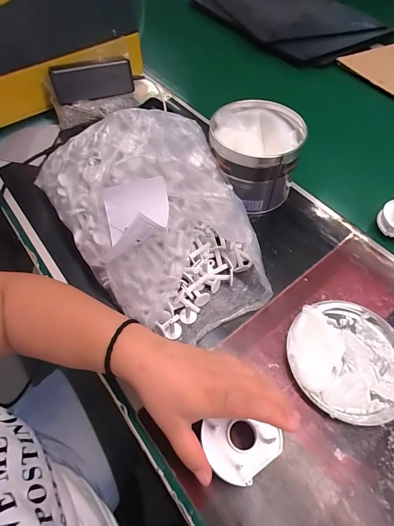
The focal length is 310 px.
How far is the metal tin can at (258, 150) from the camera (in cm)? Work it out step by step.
Edge pixels: (255, 99), (255, 215)
Actual size ~ 16.9 cm
Apparent size = 215 - 99 = 116 px
Distance = focal length * actual size / apparent size = 310 * 16.9 / 116 = 45.2 cm
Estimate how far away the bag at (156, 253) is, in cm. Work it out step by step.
Edge pixels: (97, 121), (226, 321)
Actual size ~ 29.1 cm
Apparent size = sqrt((226 - 97)**2 + (321 - 121)**2) = 238 px
Distance = focal length * actual size / apparent size = 310 * 29.1 / 238 = 37.9 cm
